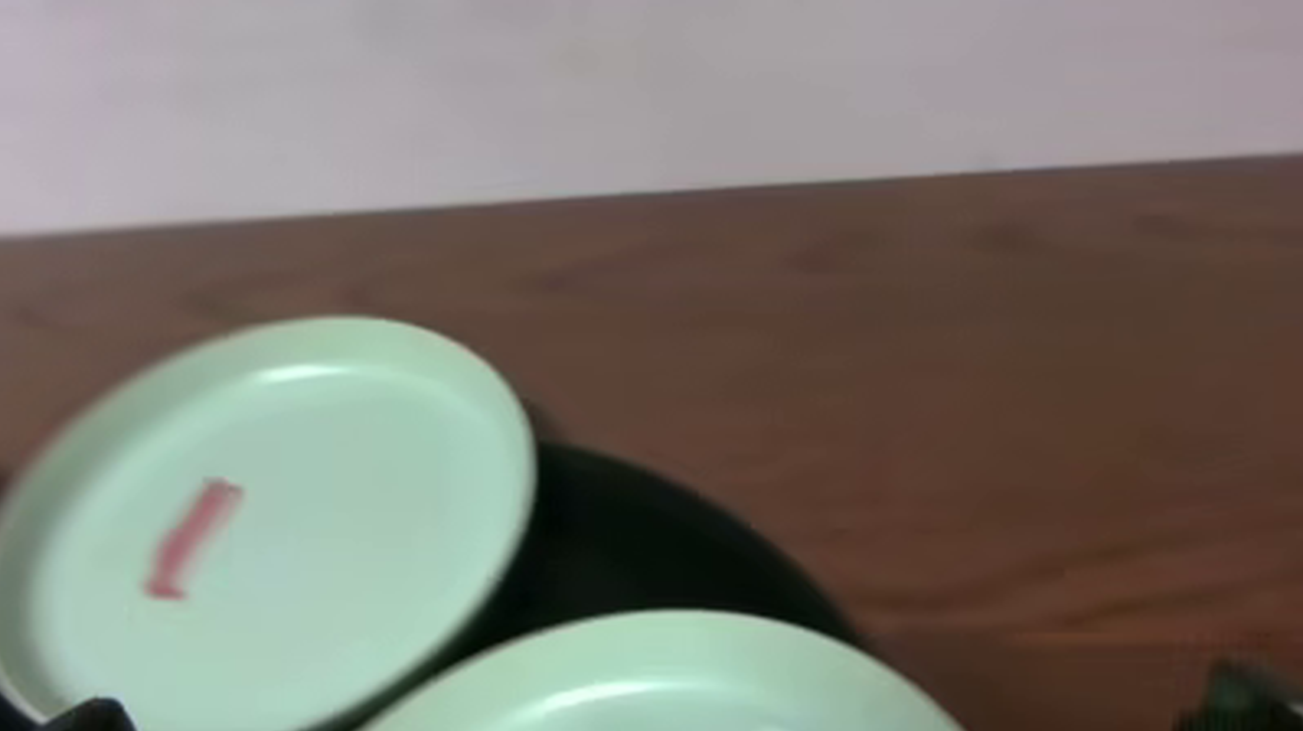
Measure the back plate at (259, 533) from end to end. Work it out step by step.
Real size ≈ 18.2 cm
Edge pixels: (5, 693), (504, 382)
Size in pixels = sqrt((504 - 5)^2 + (693 - 382)^2) = 588 px
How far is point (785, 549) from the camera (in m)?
0.355
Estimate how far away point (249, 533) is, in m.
0.367
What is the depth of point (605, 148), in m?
0.603
